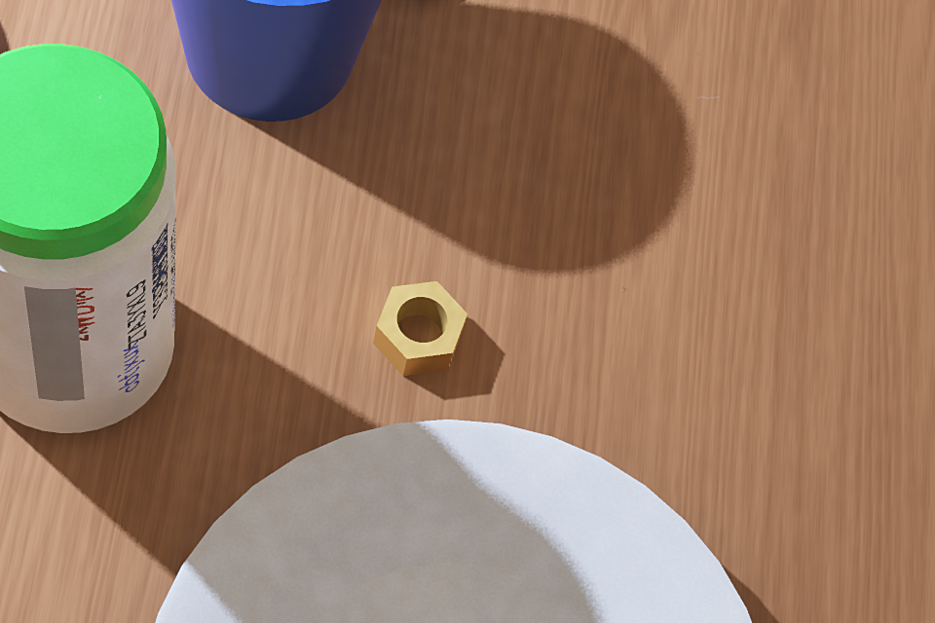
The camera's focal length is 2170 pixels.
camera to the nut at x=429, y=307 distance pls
About 70 centimetres.
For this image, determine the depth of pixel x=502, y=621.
Maybe 66 centimetres.
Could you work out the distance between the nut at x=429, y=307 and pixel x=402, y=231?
Around 3 centimetres.
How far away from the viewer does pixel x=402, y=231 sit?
Around 72 centimetres.
